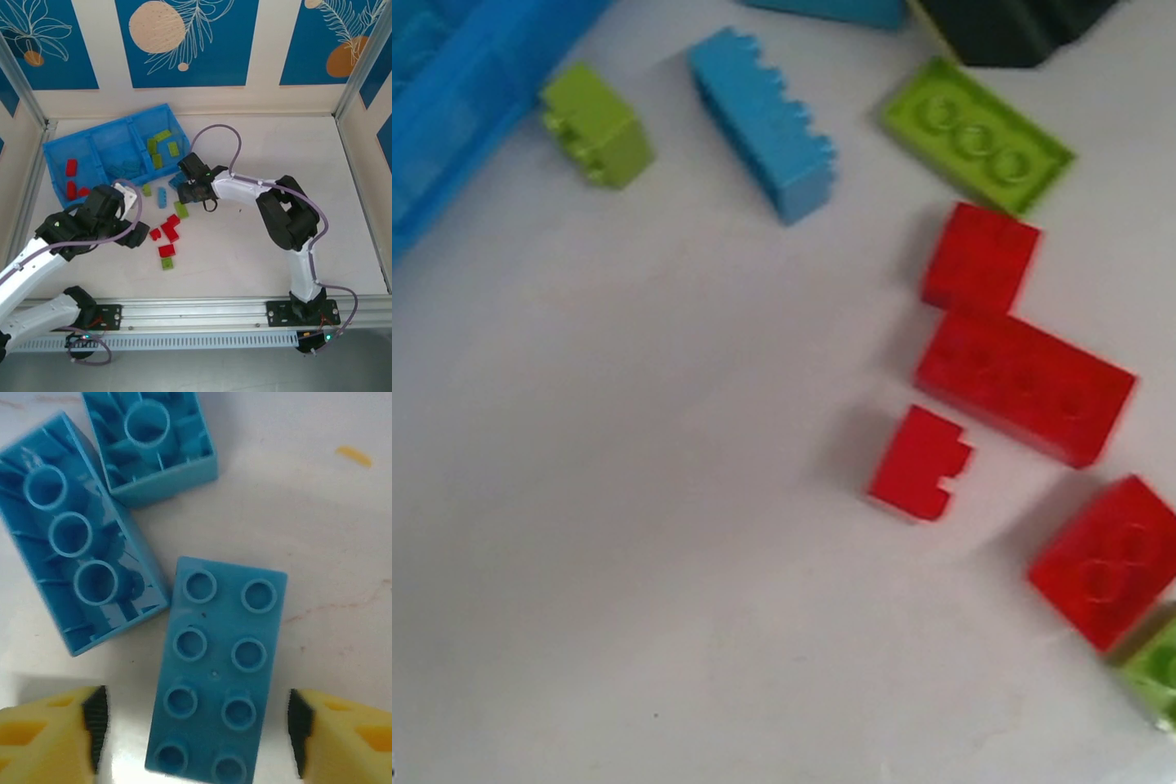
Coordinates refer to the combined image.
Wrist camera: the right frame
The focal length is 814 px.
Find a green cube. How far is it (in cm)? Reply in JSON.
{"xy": [599, 124], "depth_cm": 27.8}
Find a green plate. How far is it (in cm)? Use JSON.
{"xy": [979, 135], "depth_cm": 28.9}
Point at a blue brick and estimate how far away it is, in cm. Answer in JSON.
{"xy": [764, 124], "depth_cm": 27.2}
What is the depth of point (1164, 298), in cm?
28.1
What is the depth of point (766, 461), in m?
0.283
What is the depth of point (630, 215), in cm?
30.4
